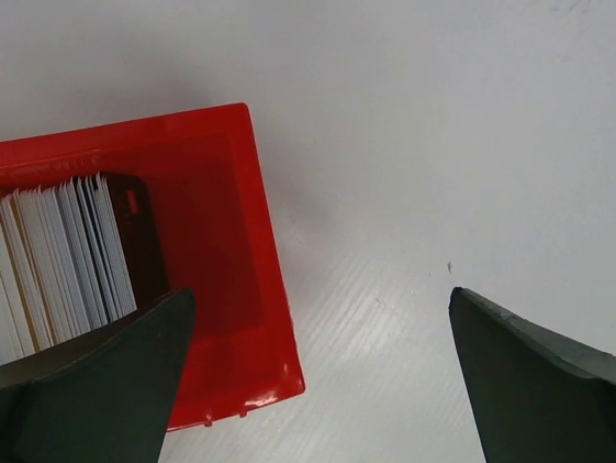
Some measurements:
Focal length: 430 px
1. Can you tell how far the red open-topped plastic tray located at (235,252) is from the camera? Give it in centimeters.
about 25.1 cm
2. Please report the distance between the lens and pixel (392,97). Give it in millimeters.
about 260 mm
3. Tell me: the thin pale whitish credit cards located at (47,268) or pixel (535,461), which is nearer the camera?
pixel (535,461)
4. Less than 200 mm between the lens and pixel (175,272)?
no
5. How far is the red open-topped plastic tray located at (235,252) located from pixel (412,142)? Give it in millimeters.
about 126 mm
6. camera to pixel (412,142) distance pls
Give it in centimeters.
about 26.4 cm
